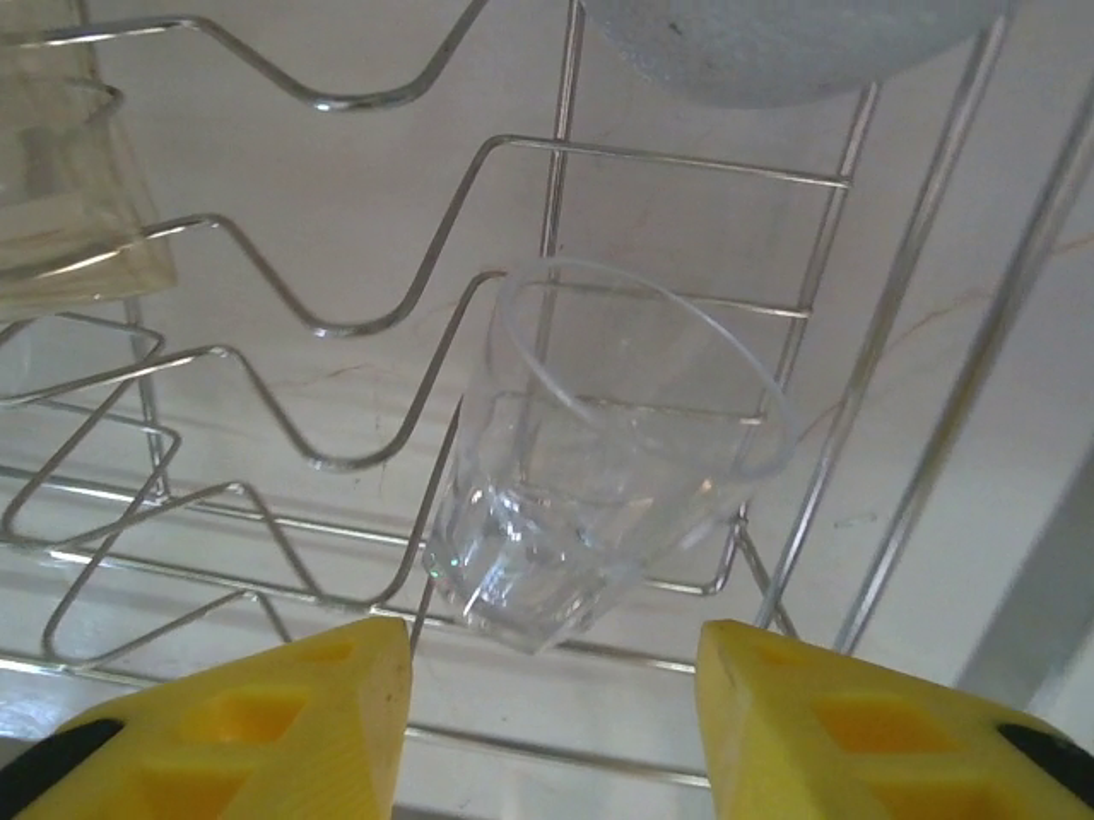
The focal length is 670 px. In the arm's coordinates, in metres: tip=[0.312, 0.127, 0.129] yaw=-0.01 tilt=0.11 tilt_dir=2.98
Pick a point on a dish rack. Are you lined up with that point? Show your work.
Dish rack: at (233, 499)
Where the gripper would land: (593, 355)
Gap right in the picture ≈ -0.126 m
Gap up in the picture ≈ -0.062 m
Picture right, in the arm's axes = (cos(yaw), sin(yaw)) = (cos(-0.01), sin(-0.01)) = (1.000, -0.010)
Picture up, in the arm's axes = (-sin(yaw), cos(yaw)) = (0.010, 1.000)
Move = gap right × picture right + gap up × picture up = -0.126 × (1.000, -0.010) + (-0.062) × (0.010, 1.000) = (-0.127, -0.061) m
Target = tip + move = (0.312, 0.127) + (-0.127, -0.061) = (0.185, 0.066) m
Length of the move = √((-0.127)² + (-0.061)²) = 0.141 m
Lined up (within 0.02 m)? 0.141 ≥ 0.02, so no
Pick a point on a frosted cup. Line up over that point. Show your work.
Frosted cup: at (643, 402)
Where the gripper would land: (593, 355)
Gap right in the picture ≈ 0.016 m
Gap up in the picture ≈ -0.015 m
Picture right, in the arm's axes = (cos(yaw), sin(yaw)) = (cos(-0.01), sin(-0.01)) = (1.000, -0.010)
Picture up, in the arm's axes = (-sin(yaw), cos(yaw)) = (0.010, 1.000)
Move = gap right × picture right + gap up × picture up = 0.016 × (1.000, -0.010) + (-0.015) × (0.010, 1.000) = (0.016, -0.015) m
Target = tip + move = (0.312, 0.127) + (0.016, -0.015) = (0.328, 0.112) m
Length of the move = √(0.016² + (-0.015)²) = 0.022 m
Already lined up (within 0.02 m)? 0.022 ≥ 0.02, so no
